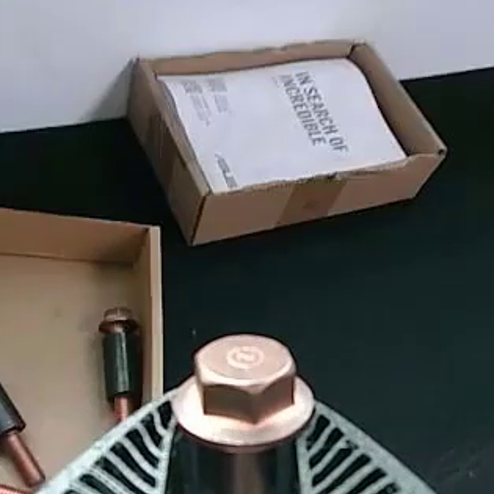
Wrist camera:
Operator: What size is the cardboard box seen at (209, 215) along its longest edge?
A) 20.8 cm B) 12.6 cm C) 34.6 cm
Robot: A
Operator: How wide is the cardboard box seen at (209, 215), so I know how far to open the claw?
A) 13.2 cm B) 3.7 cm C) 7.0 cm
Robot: A
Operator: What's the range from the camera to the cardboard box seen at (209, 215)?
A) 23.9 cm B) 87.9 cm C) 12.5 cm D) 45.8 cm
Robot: D
